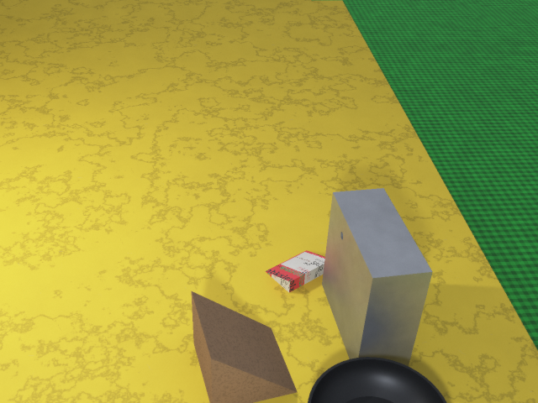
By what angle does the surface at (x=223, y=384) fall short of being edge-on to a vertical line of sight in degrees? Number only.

0

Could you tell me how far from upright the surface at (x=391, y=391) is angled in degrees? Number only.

55

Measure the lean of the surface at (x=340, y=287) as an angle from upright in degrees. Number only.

0

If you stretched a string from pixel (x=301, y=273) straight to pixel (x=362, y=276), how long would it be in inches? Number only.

7

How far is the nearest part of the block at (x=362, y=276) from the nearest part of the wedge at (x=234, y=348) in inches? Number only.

3

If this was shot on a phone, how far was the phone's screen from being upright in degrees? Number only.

36

